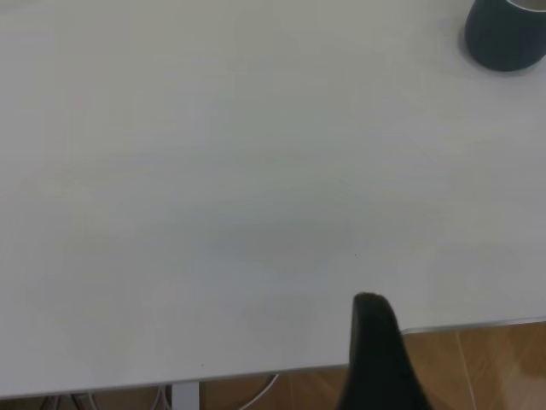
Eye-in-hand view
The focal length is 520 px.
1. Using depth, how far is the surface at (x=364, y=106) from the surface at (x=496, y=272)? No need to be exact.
216 mm
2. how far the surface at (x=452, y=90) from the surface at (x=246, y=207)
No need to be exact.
261 mm
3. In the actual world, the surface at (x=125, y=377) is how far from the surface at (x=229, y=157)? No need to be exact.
230 mm
